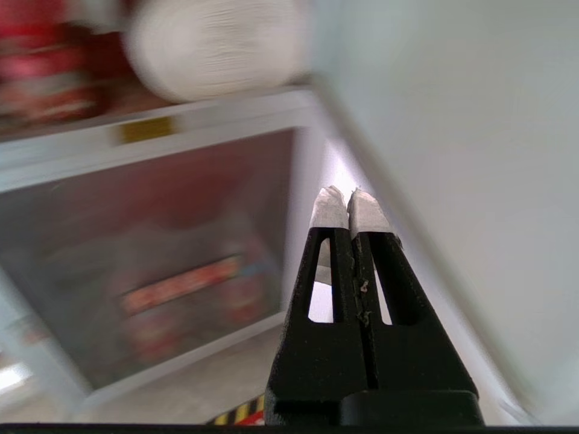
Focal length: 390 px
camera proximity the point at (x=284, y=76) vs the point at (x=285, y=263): the point at (x=284, y=76)
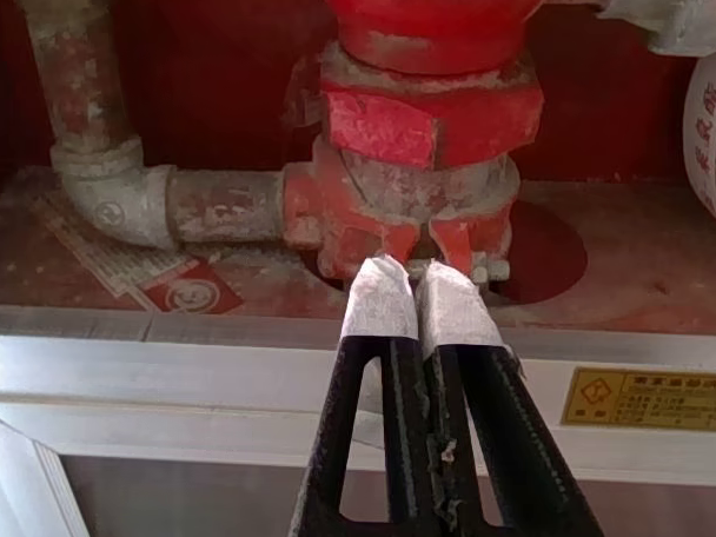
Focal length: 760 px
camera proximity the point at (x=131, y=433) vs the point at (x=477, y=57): the point at (x=477, y=57)
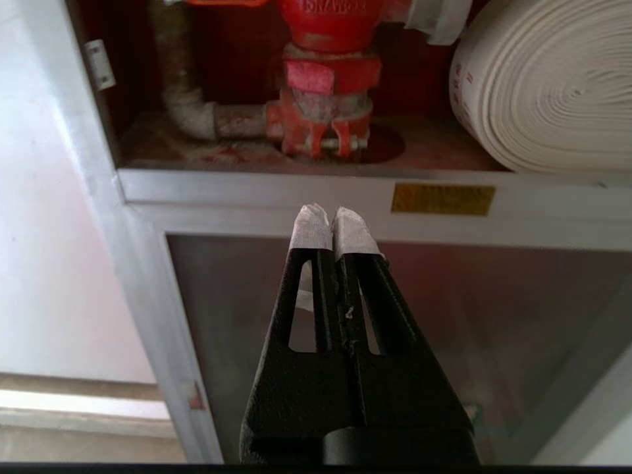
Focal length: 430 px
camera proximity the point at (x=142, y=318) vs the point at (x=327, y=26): the point at (x=327, y=26)
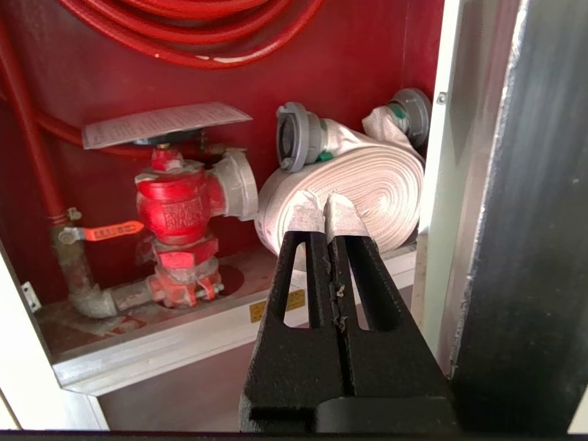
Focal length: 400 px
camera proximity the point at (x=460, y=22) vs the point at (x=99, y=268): the point at (x=460, y=22)
